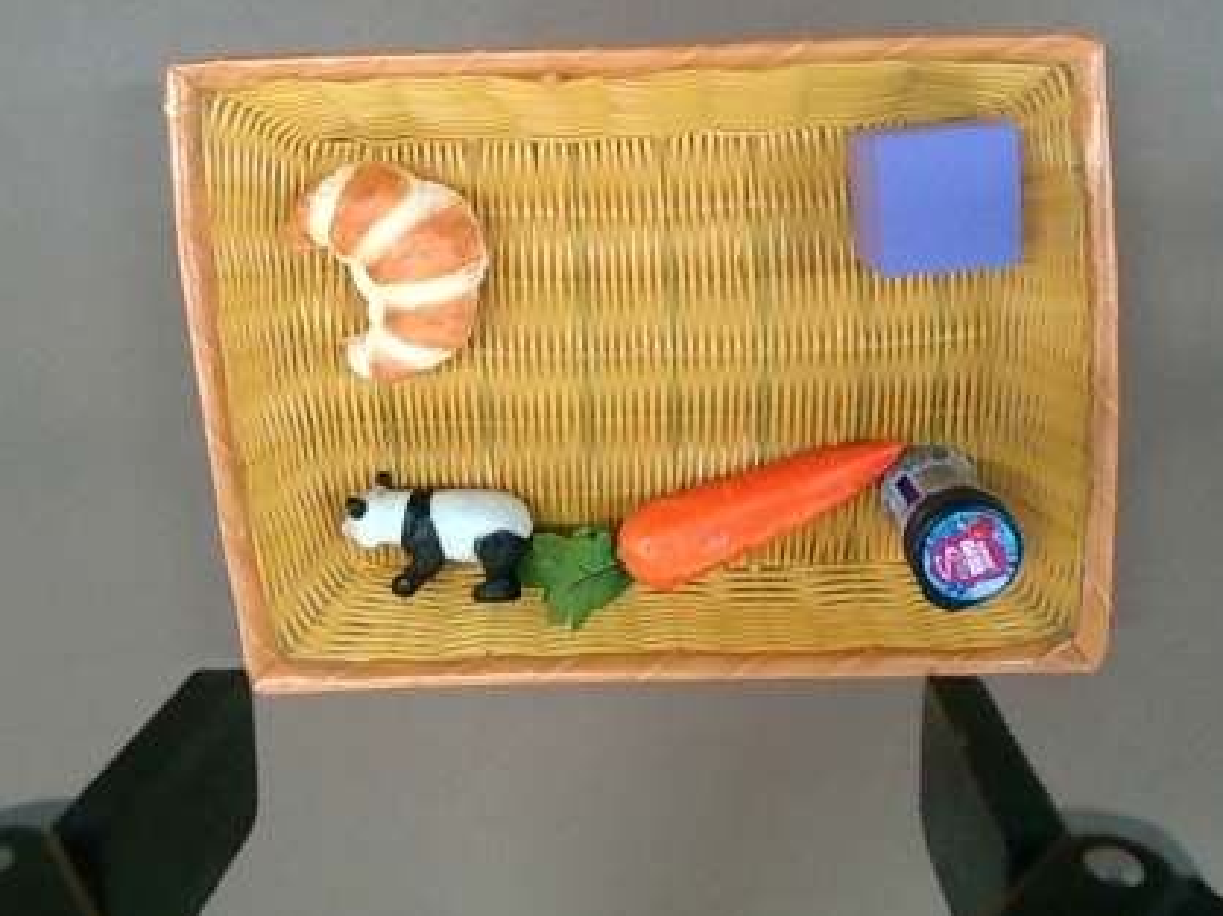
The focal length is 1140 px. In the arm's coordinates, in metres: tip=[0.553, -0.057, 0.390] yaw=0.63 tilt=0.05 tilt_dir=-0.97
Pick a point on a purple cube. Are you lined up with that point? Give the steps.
Purple cube: at (931, 185)
Spot straight below the gripper: (639, 335)
Offset right in the image ≈ 0.126 m
Offset up in the image ≈ 0.071 m
Image right, in the arm's axes = (cos(yaw), sin(yaw)) = (cos(0.63), sin(0.63)) = (0.808, 0.589)
Image up, in the arm's axes = (-sin(yaw), cos(yaw)) = (-0.589, 0.808)
Move = offset right · image right + offset up · image up = 0.126 · (0.808, 0.589) + 0.071 · (-0.589, 0.808) = (0.060, 0.132) m
New position = tip + move = (0.553, -0.057) + (0.060, 0.132) = (0.613, 0.075) m
Distance to move = √(0.060² + 0.132²) = 0.145 m
Lined up (within 0.02 m)? 0.145 ≥ 0.02, so no
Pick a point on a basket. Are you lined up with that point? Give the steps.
Basket: at (686, 329)
Spot straight below the gripper: (639, 335)
Offset right in the image ≈ 0.023 m
Offset up in the image ≈ 0.002 m
Image right, in the arm's axes = (cos(yaw), sin(yaw)) = (cos(0.63), sin(0.63)) = (0.808, 0.589)
Image up, in the arm's axes = (-sin(yaw), cos(yaw)) = (-0.589, 0.808)
Move = offset right · image right + offset up · image up = 0.023 · (0.808, 0.589) + 0.002 · (-0.589, 0.808) = (0.017, 0.015) m
New position = tip + move = (0.553, -0.057) + (0.017, 0.015) = (0.570, -0.042) m
Distance to move = √(0.017² + 0.015²) = 0.023 m
Lined up (within 0.02 m)? 0.023 ≥ 0.02, so no
